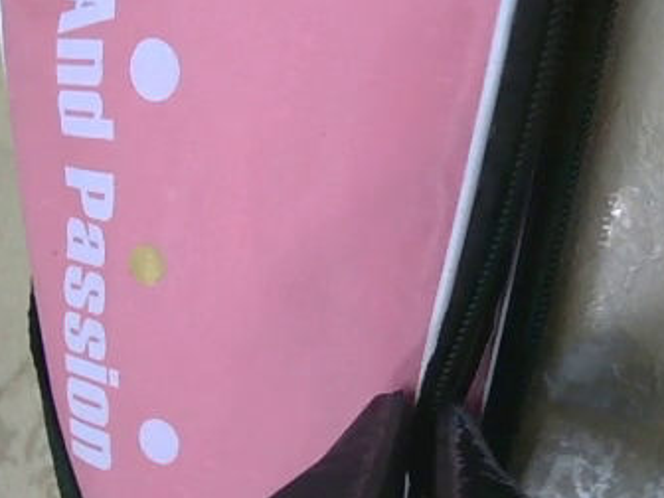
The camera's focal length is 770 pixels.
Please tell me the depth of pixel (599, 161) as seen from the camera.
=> 13.7 centimetres
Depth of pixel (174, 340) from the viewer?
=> 17.9 centimetres
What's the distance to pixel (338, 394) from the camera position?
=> 15.4 centimetres
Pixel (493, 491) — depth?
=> 9.3 centimetres
